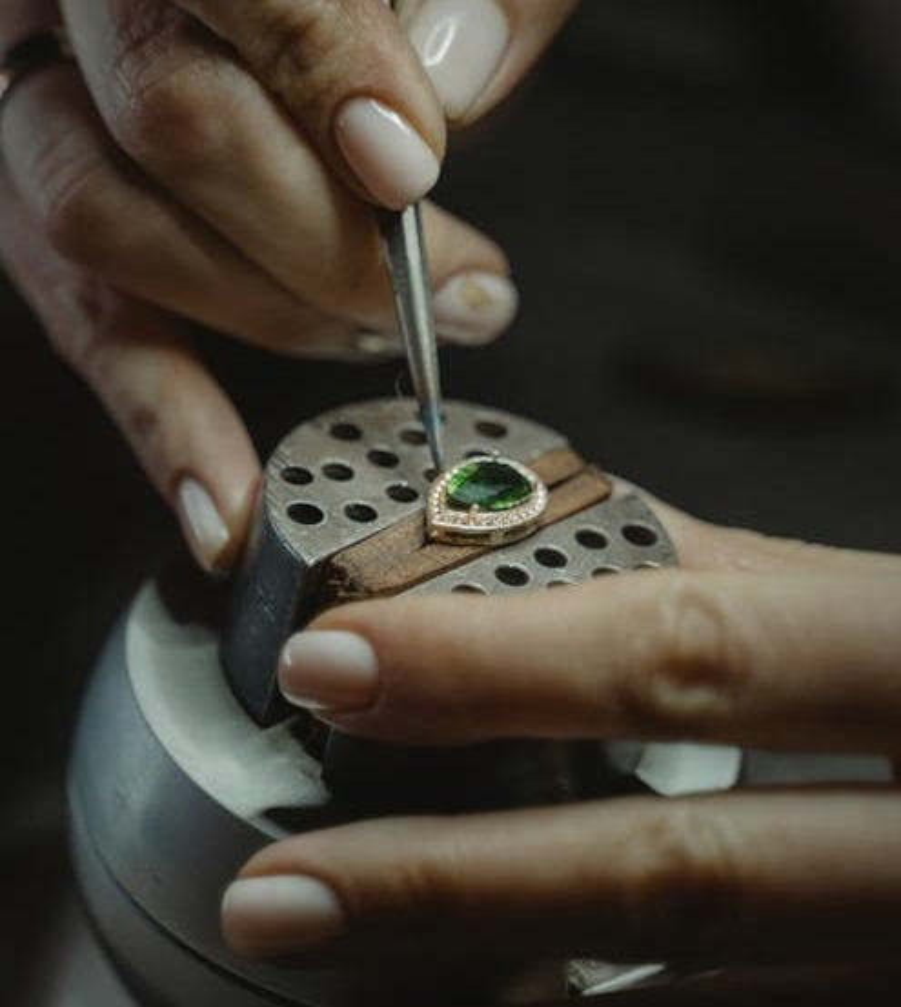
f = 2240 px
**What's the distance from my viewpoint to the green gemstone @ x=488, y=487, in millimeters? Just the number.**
279

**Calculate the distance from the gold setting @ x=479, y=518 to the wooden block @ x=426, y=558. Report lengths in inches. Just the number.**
0.3

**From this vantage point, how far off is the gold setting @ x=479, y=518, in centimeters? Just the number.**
27.4

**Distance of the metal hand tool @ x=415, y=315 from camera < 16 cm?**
no

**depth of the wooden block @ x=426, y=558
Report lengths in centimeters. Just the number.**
27.1

